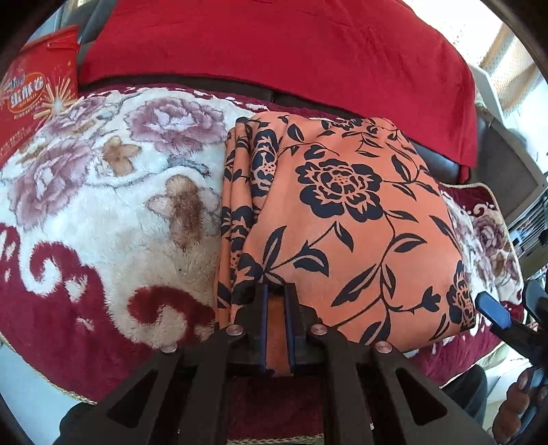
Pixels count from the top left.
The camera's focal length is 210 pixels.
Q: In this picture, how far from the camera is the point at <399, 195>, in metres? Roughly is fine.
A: 0.15
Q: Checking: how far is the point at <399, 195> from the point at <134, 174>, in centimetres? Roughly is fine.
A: 23
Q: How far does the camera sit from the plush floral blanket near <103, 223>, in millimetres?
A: 123
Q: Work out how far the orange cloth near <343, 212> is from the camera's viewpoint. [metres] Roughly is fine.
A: 0.14
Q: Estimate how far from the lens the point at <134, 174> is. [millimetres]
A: 156
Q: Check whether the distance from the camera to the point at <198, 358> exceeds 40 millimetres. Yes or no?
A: Yes.
